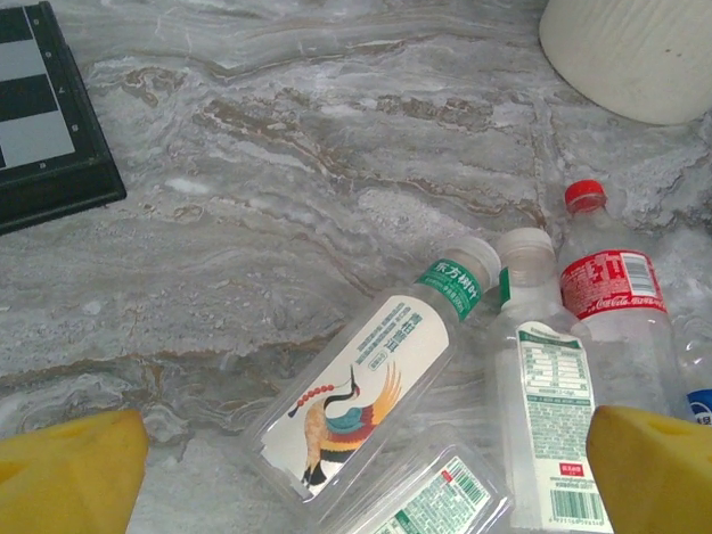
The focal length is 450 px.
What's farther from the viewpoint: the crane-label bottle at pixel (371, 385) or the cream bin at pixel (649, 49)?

The cream bin

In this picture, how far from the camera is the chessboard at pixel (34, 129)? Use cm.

30.3 cm

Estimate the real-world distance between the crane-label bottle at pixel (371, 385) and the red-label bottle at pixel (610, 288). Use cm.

18.4 cm

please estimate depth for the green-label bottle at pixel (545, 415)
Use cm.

25.1 cm

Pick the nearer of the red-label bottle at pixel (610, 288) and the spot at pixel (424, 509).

The spot at pixel (424, 509)

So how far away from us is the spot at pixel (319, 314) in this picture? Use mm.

317 mm

